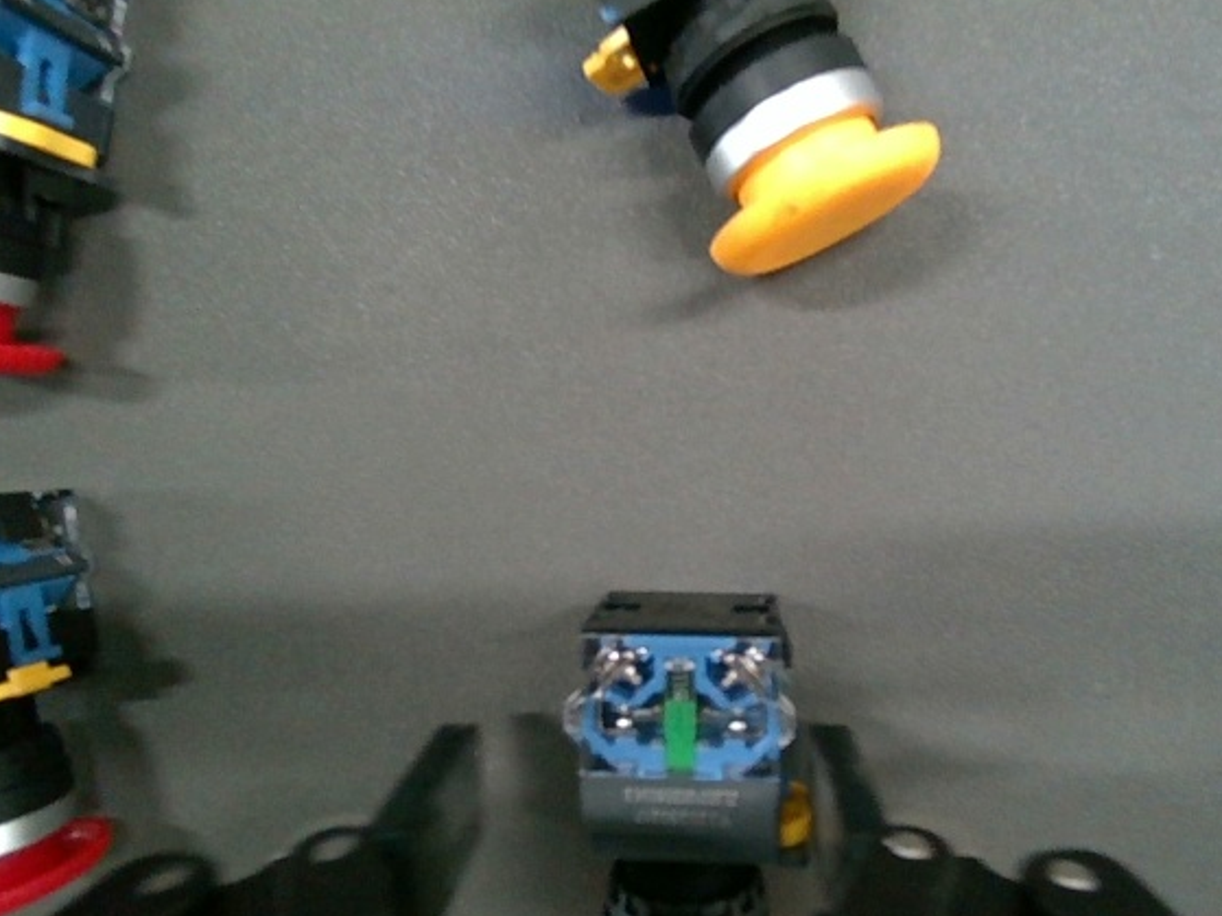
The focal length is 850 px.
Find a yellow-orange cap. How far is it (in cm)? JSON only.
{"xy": [842, 173], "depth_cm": 12.2}
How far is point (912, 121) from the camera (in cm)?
14.8
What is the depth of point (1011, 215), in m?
0.15
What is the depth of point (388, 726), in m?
0.17
